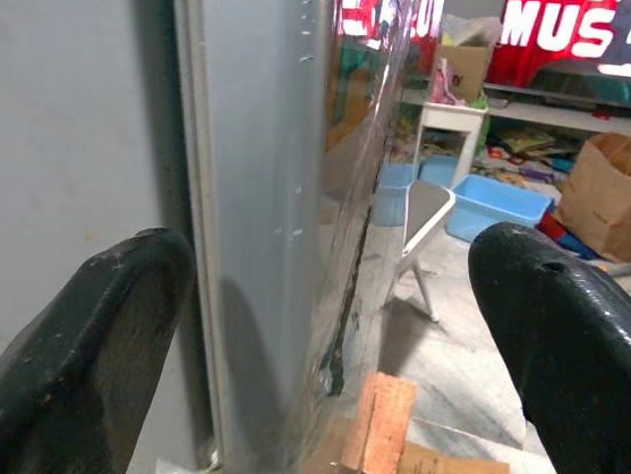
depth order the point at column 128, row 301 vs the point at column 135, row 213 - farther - the point at column 135, row 213
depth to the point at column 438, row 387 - 1071 millimeters
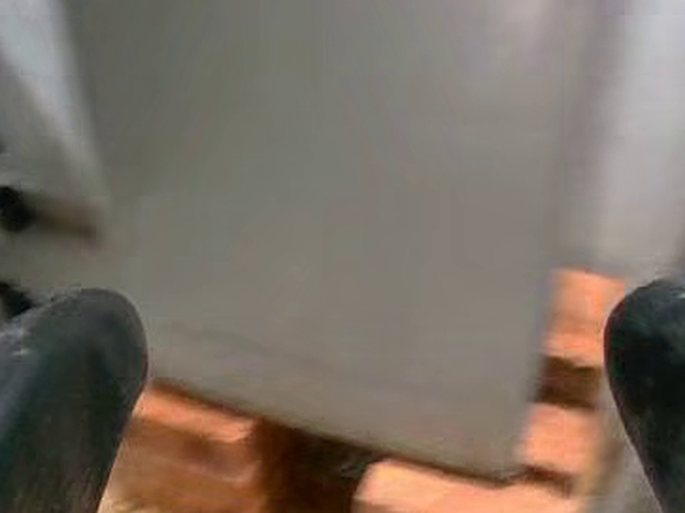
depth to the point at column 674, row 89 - 937 millimeters
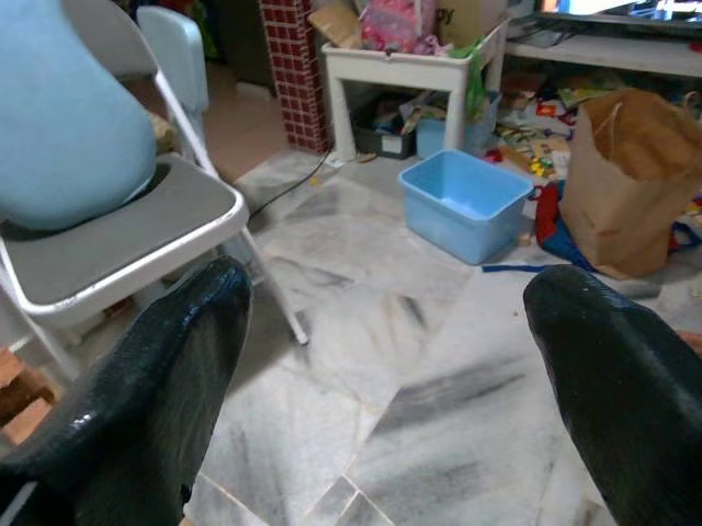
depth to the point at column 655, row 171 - 1026 millimeters
